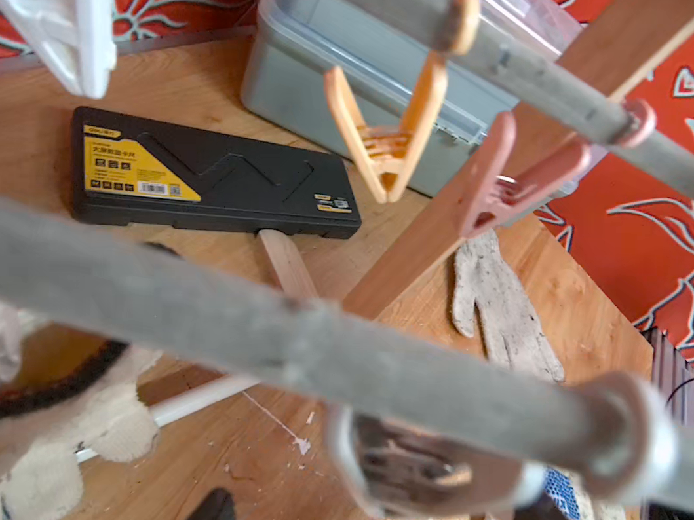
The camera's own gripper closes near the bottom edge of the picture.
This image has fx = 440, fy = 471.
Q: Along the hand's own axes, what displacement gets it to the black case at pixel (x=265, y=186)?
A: 9.6 centimeters to the left / 4.0 centimeters down / 32.7 centimeters forward
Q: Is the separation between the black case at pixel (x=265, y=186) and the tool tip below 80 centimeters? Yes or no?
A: yes
